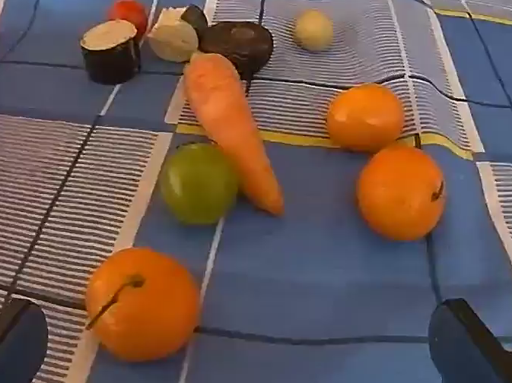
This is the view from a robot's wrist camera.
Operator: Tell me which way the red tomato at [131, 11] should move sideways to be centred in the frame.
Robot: Right.
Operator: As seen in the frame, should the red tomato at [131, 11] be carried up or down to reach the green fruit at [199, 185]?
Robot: Down.
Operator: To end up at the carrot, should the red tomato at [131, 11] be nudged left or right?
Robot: Right.
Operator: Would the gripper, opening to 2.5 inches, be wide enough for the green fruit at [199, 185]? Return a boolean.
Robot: True
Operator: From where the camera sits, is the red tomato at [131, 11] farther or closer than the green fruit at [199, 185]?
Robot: Farther.
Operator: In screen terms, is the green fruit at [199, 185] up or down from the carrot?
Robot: Down.
